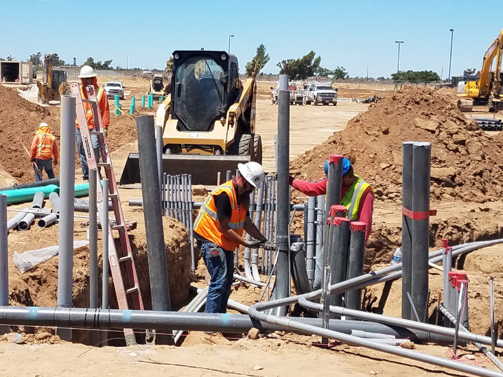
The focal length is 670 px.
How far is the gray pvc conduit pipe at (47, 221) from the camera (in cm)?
840.6
